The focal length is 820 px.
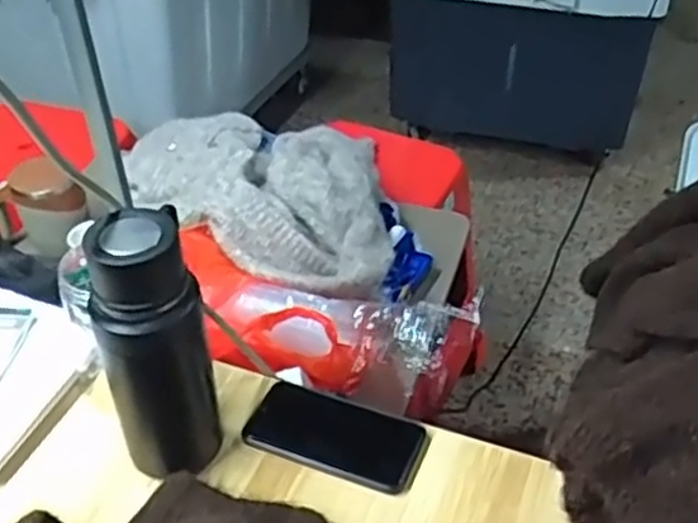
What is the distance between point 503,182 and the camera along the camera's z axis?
2104mm

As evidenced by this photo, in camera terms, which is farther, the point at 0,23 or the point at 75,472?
the point at 0,23

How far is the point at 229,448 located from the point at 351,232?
36.3cm

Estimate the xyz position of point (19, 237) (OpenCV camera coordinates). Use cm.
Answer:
(-46.8, -3.5, 119.8)

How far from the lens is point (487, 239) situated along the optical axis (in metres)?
1.985

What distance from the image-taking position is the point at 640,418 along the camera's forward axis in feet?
2.074

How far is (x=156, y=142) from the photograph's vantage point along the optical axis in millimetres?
1226

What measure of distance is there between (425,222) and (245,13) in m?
1.038

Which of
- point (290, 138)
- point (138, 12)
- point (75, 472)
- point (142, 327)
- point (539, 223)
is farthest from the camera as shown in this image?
point (539, 223)

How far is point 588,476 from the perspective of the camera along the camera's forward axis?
64.2cm

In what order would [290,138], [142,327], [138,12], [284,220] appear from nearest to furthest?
[142,327] < [284,220] < [290,138] < [138,12]

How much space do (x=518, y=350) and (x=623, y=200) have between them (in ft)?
2.044

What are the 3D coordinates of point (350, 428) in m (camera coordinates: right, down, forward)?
(0.002, 0.161, 0.787)

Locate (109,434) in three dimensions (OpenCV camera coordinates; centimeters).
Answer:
(-21.2, 15.5, 74.5)

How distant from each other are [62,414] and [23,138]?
893 mm

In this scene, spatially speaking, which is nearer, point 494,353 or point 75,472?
point 75,472

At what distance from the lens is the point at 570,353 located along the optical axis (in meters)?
1.699

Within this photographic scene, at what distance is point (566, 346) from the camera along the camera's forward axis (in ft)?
5.642

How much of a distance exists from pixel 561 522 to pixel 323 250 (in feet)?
1.581

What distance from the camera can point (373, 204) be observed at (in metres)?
1.063

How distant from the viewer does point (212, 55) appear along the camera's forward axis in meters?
2.044

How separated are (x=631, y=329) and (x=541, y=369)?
944mm

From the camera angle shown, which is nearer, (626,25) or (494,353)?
(494,353)
